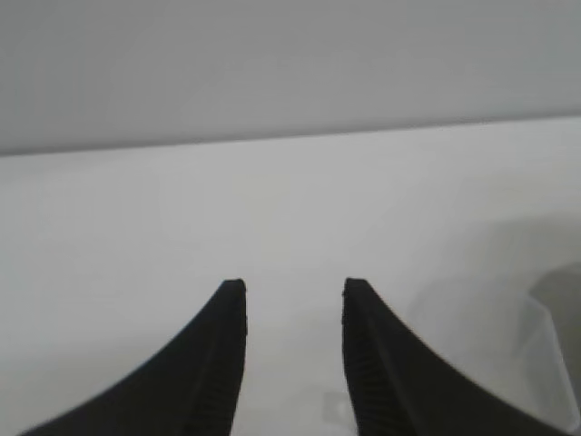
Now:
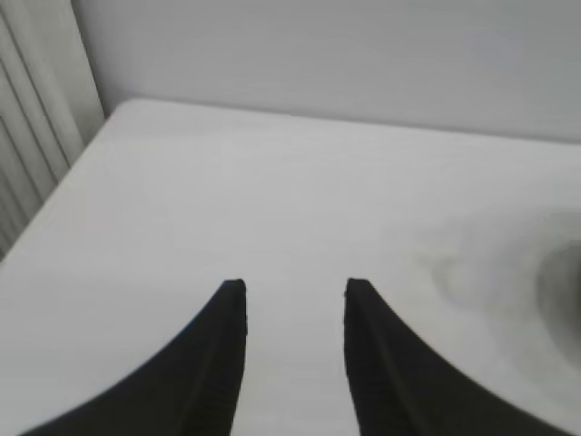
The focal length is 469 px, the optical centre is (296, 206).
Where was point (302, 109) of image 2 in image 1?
[84, 157]
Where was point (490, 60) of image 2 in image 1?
[352, 39]
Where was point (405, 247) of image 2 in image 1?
[298, 375]
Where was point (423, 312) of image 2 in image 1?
out of view
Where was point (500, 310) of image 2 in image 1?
out of view
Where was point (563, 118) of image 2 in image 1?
[456, 109]
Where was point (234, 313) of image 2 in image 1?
on the gripper
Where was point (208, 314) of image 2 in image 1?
on the gripper
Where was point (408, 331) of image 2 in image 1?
on the gripper
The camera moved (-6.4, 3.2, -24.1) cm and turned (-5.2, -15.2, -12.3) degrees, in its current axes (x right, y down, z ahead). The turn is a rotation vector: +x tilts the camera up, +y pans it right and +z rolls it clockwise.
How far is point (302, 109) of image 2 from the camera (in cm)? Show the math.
In image 1: (84, 157)
Lens distortion: small
Corrected for the turn = (84, 157) rotated by (5.2, 15.2, 12.3) degrees = (236, 90)
Shift in x = 236 - 302 = -66 px
Pixels from centre = 236 - 296 = -60 px
Depth = (focal length · move right - pixels from centre · move ahead) / shift = (469 · (-6.4) - (-60) · (-24.1)) / (-66) = (-3001.6 - 1446) / (-66) = -4447.6 / (-66) = 67.4 cm
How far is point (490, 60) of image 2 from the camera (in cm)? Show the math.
In image 1: (352, 39)
Lens distortion: small
Corrected for the turn = (352, 39) rotated by (5.2, 15.2, 12.3) degrees = (535, 5)
Shift in y = 5 - 60 = -55 px
Pixels from centre = 5 - 206 = -201 px
Depth = (focal length · move down - pixels from centre · move ahead) / shift = (469 · 3.2 - (-201) · (-24.1)) / (-55) = (1500.8 - 4844.1) / (-55) = -3343.3 / (-55) = 60.8 cm
